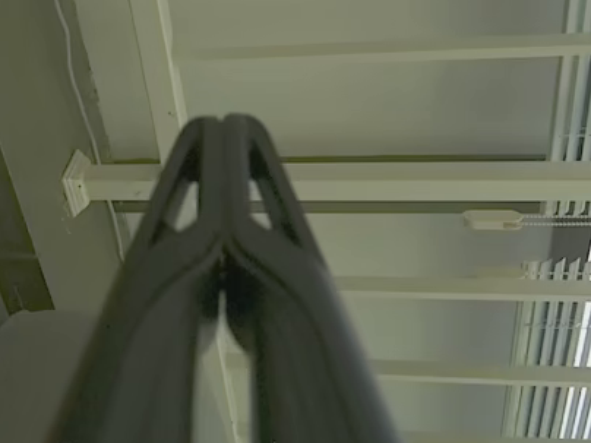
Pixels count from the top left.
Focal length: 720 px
<question>Find the distance between point <2, 76> and the camera.</question>
<answer>0.795 m</answer>
<question>is point <44, 304> nearer to camera compared to point <509, 135>
True or false?</question>
<answer>True</answer>
<question>how far away is point <575, 281> from the camera in this shot</question>
<answer>1.166 m</answer>
<question>What's the range from the camera to point <72, 12>?</question>
<answer>1.021 m</answer>
<question>At what distance from the camera does point <448, 287> appear?</question>
<answer>1.132 m</answer>
<question>How far away does point <577, 243> sit from the point where this was shot?</question>
<answer>1.151 m</answer>
